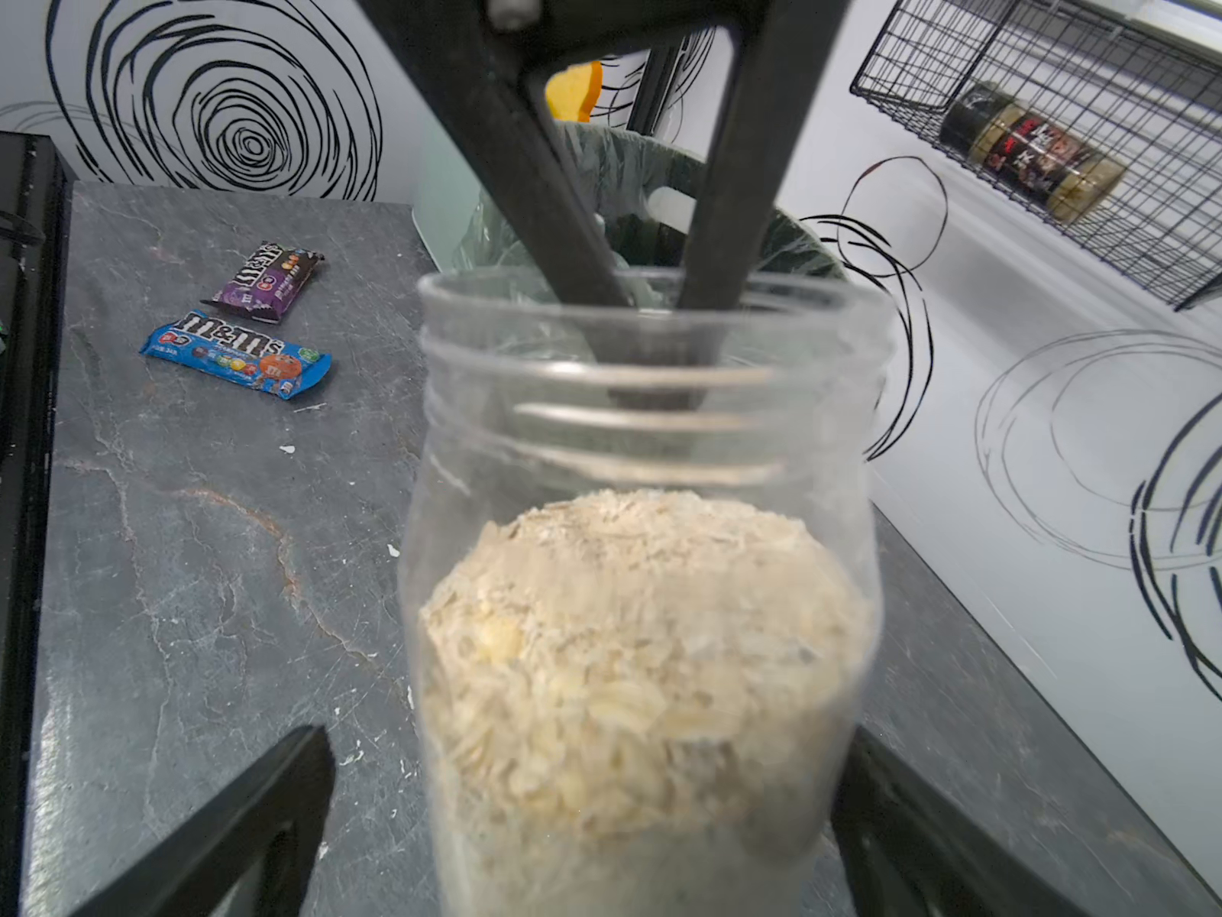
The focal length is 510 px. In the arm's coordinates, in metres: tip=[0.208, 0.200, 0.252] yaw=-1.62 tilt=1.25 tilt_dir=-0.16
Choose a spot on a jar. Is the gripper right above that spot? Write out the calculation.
Jar: at (1028, 150)
Spot straight below the gripper: (430, 901)
Error right in the picture ≈ 0.278 m
Error up in the picture ≈ 0.337 m
Picture right, in the arm's axes = (cos(yaw), sin(yaw)) = (cos(-1.62), sin(-1.62)) = (-0.049, -0.999)
Picture up, in the arm's axes = (-sin(yaw), cos(yaw)) = (0.999, -0.049)
Move = error right × picture right + error up × picture up = 0.278 × (-0.049, -0.999) + 0.337 × (0.999, -0.049) = (0.323, -0.294) m
Target = tip + move = (0.208, 0.200) + (0.323, -0.294) = (0.531, -0.094) m
Distance to move = √(0.323² + (-0.294)²) = 0.437 m
Lined up (within 0.02 m)? 0.437 ≥ 0.02, so no
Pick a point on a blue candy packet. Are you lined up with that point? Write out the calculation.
Blue candy packet: at (279, 367)
Spot straight below the gripper: (430, 901)
Error right in the picture ≈ -0.190 m
Error up in the picture ≈ 0.312 m
Picture right, in the arm's axes = (cos(yaw), sin(yaw)) = (cos(-1.62), sin(-1.62)) = (-0.049, -0.999)
Picture up, in the arm's axes = (-sin(yaw), cos(yaw)) = (0.999, -0.049)
Move = error right × picture right + error up × picture up = -0.190 × (-0.049, -0.999) + 0.312 × (0.999, -0.049) = (0.321, 0.175) m
Target = tip + move = (0.208, 0.200) + (0.321, 0.175) = (0.529, 0.375) m
Distance to move = √(0.321² + 0.175²) = 0.366 m
Lined up (within 0.02 m)? 0.366 ≥ 0.02, so no
